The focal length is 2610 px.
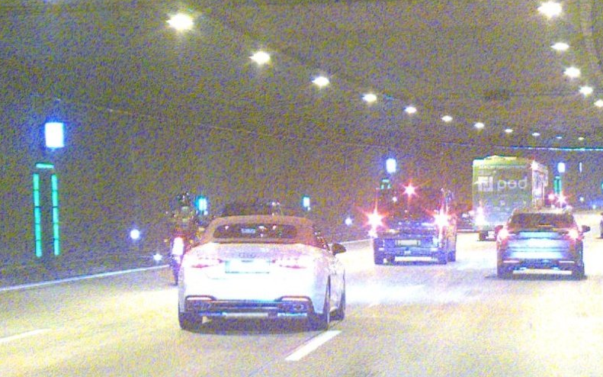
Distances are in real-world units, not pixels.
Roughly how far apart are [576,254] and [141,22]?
10.1m

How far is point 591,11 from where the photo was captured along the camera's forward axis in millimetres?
49433

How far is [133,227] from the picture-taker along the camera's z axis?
213 ft

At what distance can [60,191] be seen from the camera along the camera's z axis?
5703 cm

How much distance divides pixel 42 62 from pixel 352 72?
1404 cm

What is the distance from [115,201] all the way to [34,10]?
1689 cm

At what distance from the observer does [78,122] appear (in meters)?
57.8

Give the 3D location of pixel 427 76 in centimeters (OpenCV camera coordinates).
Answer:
(360, -317, 7477)

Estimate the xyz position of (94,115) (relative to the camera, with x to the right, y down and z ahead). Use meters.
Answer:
(-4.78, -1.68, 61.04)

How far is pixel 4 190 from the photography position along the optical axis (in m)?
52.3

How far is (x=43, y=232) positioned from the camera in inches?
2175

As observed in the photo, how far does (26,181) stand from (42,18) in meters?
6.39

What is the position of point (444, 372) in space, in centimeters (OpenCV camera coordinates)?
(128, 164, 2347)

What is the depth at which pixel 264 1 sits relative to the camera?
4583cm

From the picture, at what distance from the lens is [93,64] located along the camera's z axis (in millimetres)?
58903

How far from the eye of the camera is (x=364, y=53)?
61.8m
